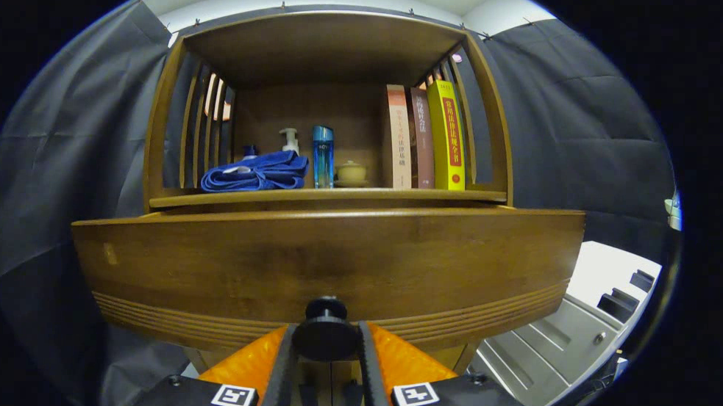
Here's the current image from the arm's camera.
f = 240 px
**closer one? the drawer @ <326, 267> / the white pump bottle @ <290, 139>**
drawer

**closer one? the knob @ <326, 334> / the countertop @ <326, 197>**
knob

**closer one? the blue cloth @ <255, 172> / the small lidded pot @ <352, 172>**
blue cloth

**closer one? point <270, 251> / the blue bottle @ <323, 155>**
point <270, 251>

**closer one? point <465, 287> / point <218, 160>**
point <465, 287>

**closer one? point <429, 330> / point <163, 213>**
point <429, 330>

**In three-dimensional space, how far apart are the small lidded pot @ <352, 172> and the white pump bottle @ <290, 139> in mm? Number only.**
203

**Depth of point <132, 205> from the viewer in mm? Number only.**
645

